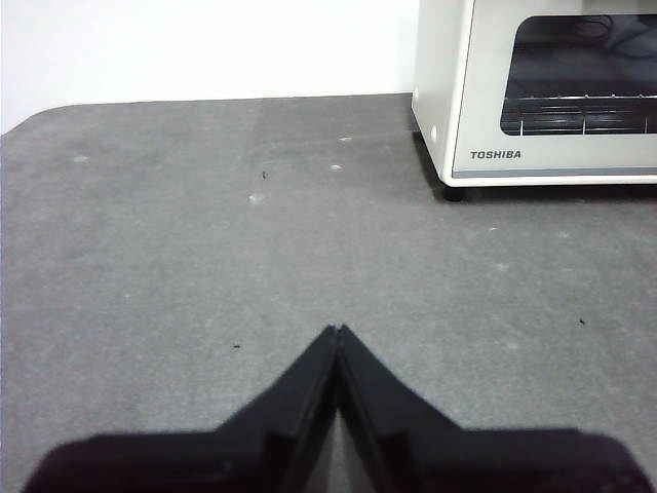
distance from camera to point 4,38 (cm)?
61.9

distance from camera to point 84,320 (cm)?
29.9

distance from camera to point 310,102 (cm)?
66.5

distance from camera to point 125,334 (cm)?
28.9

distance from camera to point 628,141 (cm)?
37.6

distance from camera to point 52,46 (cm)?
63.0

